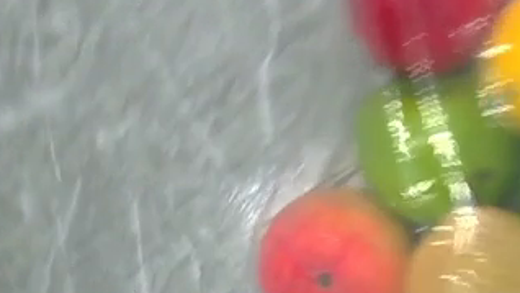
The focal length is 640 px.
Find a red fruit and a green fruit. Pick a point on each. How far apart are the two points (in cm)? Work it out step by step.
Red fruit: at (334, 254), depth ≈ 30.5 cm
Green fruit: at (435, 156), depth ≈ 29.5 cm
Offset across the image ≈ 6.5 cm
Depth offset = 30.5 - 29.5 = 1.0 cm
Distance = √(offset across the image² + depth offset²) = √(6.5² + 1.0²) = 6.6 cm
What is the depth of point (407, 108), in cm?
29.6
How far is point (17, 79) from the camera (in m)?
0.403
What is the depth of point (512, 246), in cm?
26.9
